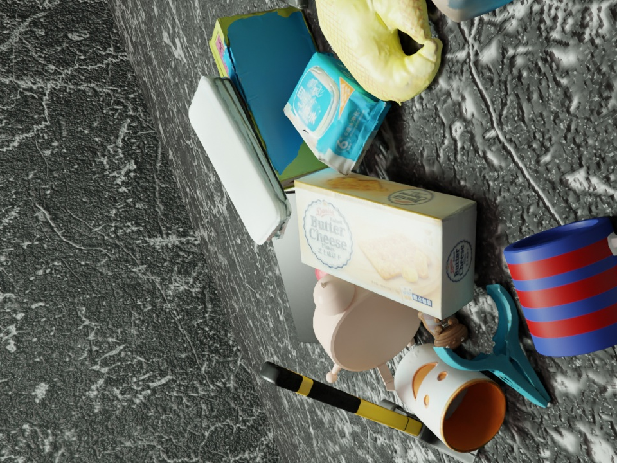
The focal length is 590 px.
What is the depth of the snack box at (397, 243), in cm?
61.7
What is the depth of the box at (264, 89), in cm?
76.5
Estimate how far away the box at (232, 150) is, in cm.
72.2
